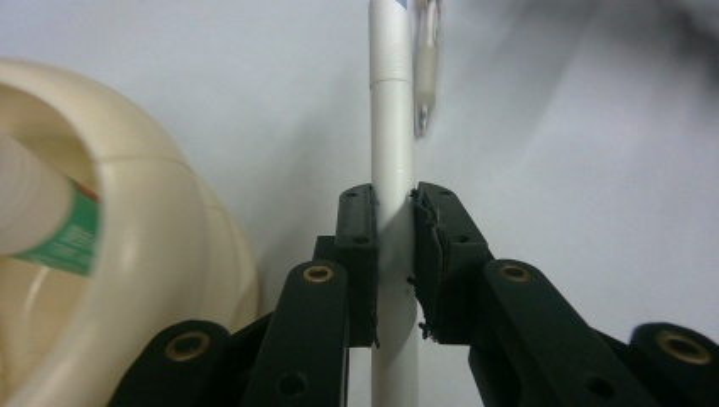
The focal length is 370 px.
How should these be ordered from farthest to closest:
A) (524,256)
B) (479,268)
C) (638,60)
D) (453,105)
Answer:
(638,60) → (453,105) → (524,256) → (479,268)

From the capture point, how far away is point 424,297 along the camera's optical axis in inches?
3.19

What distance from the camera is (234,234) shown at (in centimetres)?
14.9

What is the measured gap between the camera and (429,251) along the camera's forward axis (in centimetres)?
7.7

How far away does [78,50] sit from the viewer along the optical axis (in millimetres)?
198

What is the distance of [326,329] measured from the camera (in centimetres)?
5.6

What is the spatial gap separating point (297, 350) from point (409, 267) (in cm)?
4.2

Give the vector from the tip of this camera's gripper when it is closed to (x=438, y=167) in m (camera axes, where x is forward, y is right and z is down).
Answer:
(0.076, 0.031, -0.027)

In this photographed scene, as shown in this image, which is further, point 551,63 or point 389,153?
point 551,63

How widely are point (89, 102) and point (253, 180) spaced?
100 millimetres

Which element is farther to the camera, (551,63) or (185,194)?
(551,63)

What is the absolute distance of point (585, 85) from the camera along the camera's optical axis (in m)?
0.215

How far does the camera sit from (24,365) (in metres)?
0.145

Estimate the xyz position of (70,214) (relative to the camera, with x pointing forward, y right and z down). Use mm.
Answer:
(95, -75, 3)

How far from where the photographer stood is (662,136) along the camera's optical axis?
207 mm

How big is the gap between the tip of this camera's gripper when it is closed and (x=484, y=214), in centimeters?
8.7

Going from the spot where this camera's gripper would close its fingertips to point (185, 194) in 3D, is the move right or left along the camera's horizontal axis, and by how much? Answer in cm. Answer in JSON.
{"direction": "left", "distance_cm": 5.0}

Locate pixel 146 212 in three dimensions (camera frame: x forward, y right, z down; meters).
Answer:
(0.075, -0.044, 0.002)

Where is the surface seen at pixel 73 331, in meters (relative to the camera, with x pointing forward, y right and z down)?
(0.064, -0.050, 0.022)

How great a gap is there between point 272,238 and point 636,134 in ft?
0.680

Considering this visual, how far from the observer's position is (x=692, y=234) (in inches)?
7.39

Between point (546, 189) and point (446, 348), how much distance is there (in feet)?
0.318

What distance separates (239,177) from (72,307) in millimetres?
89

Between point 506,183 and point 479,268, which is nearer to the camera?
point 479,268

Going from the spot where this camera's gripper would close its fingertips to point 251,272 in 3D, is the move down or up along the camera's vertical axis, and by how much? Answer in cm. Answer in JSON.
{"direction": "down", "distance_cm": 2.0}

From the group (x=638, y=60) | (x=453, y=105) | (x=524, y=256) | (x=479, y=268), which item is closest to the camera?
(x=479, y=268)

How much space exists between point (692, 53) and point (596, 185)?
12.5cm
